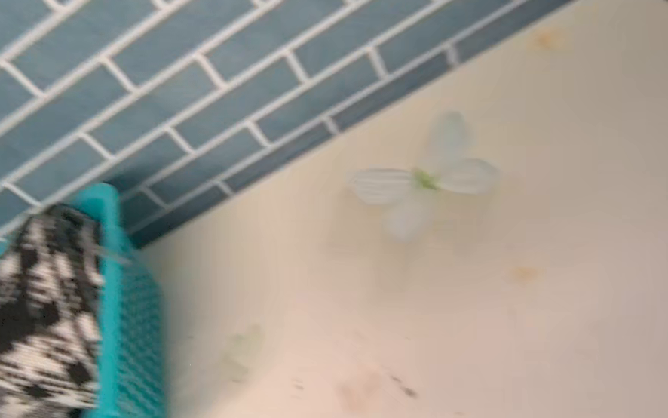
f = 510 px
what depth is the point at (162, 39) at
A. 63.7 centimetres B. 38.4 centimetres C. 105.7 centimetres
B.

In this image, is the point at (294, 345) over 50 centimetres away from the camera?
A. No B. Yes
A.

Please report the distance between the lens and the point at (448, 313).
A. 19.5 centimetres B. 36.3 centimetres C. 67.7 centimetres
B.

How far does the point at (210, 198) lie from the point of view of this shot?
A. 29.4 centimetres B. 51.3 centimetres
B.

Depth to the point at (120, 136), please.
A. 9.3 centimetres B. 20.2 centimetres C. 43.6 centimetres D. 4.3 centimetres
C.

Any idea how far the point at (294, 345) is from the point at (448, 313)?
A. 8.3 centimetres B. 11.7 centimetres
B.

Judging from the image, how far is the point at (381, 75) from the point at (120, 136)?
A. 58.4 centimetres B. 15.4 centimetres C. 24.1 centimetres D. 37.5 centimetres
C.

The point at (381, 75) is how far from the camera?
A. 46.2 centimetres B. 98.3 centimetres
A.

